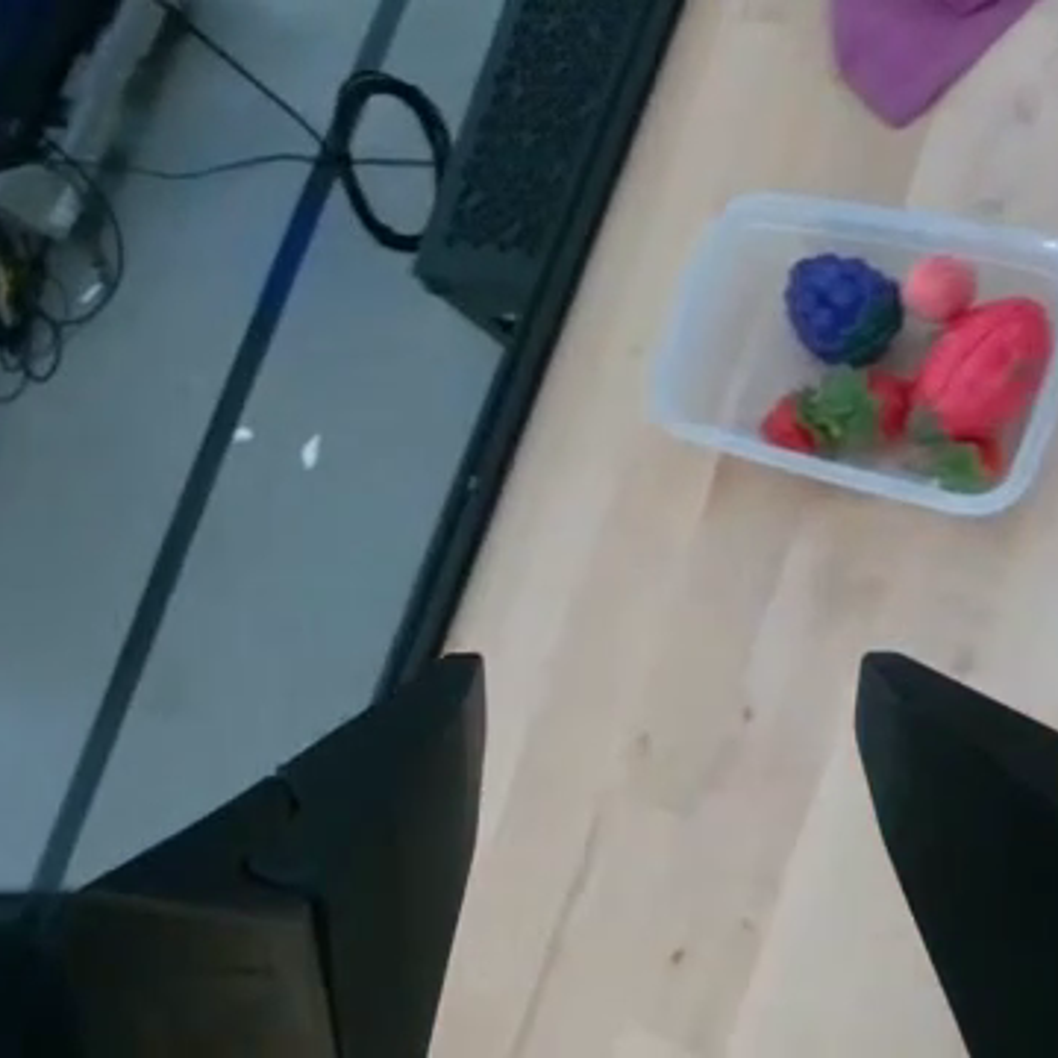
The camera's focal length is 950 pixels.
gripper aperture needed for the dark blue berry? I need it in m. 0.051
Where along the depth axis is the dark blue berry, counting from the camera? I need it in m. 0.420
